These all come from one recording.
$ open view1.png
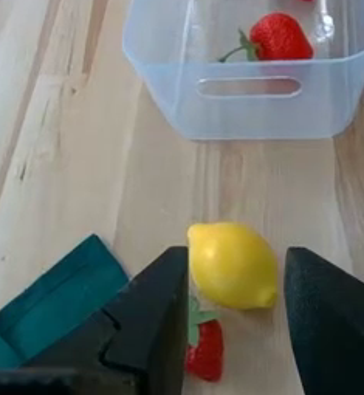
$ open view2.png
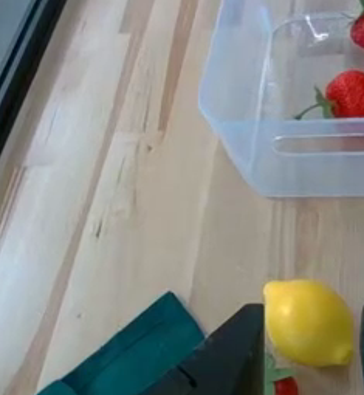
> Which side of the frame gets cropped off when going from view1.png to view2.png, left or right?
right
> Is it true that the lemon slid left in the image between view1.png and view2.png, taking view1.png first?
no
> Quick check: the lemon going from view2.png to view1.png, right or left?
left
